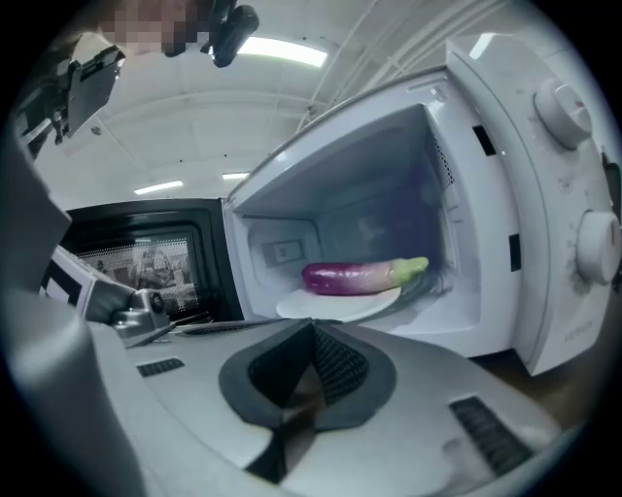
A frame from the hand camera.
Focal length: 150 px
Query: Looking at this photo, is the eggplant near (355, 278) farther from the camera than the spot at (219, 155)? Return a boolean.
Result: False
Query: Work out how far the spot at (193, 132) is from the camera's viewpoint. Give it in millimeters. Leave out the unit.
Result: 1912
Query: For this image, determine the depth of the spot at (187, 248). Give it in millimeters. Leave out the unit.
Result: 184
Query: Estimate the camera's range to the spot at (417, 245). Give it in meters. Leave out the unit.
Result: 0.278
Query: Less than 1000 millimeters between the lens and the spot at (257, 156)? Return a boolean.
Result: False
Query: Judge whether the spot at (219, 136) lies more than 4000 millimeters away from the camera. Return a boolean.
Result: False
